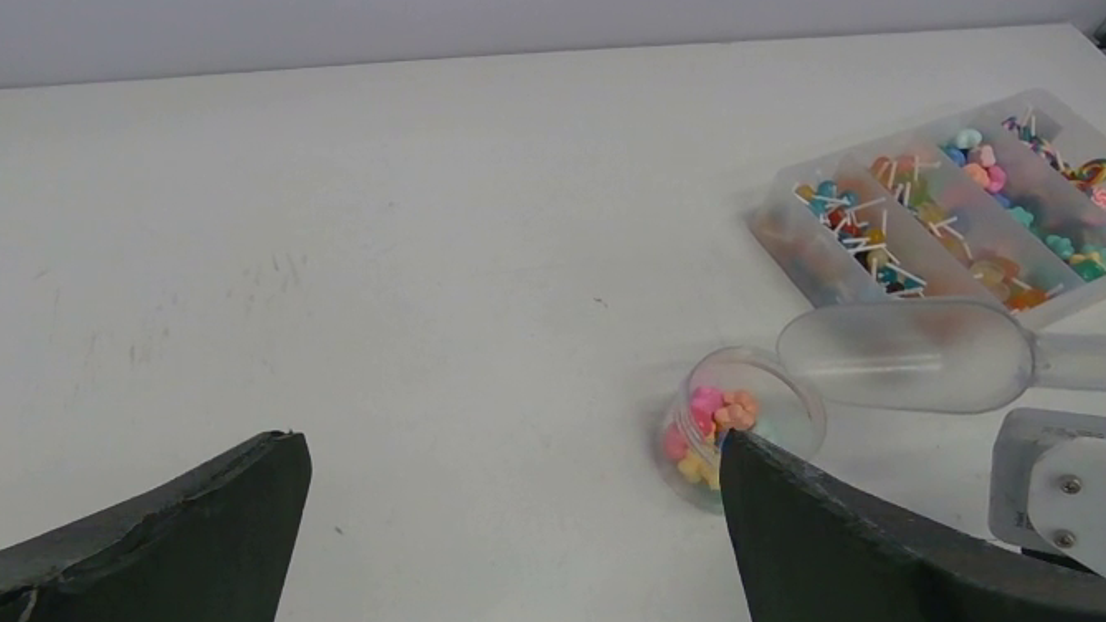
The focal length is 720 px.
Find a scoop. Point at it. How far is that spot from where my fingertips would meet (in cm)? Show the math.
Where the fingertips would meet: at (509, 447), depth ≈ 14.9 cm
Scoop: at (933, 353), depth ≈ 34.5 cm
Forward = object depth - fingertip depth = 34.5 - 14.9 = 19.6 cm
Right of the fingertips ≈ 20.3 cm
Down from the fingertips ≈ -2.1 cm
Total distance = sqrt(forward^2 + right^2 + down^2) = sqrt(19.6^2 + 20.3^2 + (-2.1)^2) = 28.3 cm
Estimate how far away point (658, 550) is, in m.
0.416
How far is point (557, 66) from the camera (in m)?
0.662
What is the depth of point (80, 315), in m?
0.481
